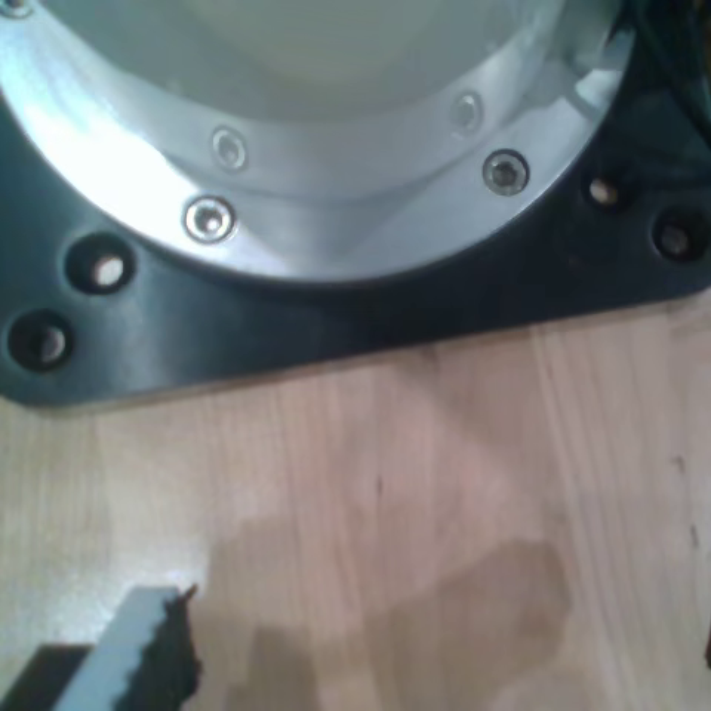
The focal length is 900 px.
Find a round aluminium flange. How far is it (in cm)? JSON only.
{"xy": [344, 125], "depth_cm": 10.5}
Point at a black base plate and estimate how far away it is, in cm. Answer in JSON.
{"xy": [185, 325], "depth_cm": 17.2}
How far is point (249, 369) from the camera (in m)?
0.173
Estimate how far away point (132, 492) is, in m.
0.172
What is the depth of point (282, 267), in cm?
15.7
